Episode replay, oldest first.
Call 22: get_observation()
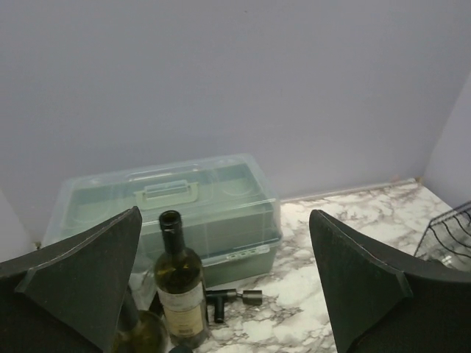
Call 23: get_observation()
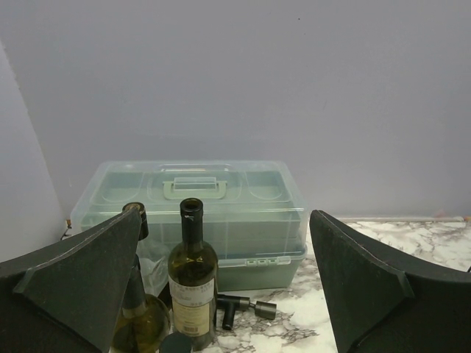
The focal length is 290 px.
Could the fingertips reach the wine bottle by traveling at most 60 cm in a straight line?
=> Yes.
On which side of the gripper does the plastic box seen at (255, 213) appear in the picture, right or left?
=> Right.
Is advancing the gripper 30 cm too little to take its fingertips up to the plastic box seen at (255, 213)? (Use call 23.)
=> No.
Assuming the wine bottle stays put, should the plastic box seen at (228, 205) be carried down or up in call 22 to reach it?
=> Down.
